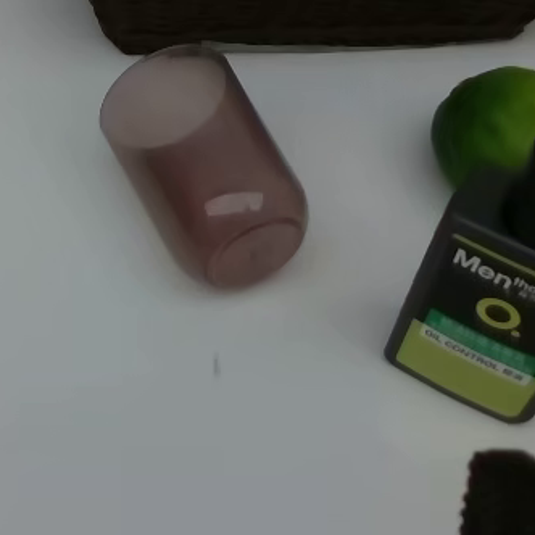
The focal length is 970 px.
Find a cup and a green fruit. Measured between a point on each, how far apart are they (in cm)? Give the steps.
Cup: pixel (207, 189), depth ≈ 40.4 cm
Green fruit: pixel (498, 113), depth ≈ 44.2 cm
Gap in the image plane ≈ 13.8 cm
Depth gap = 44.2 - 40.4 = 3.8 cm
Distance = √(gap in the image plane² + depth gap²) = √(13.8² + 3.8²) = 14.3 cm
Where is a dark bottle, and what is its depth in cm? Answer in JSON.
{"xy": [514, 300], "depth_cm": 34.4}
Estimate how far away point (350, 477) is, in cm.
39.2
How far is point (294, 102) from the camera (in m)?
0.514
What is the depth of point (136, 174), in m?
0.443
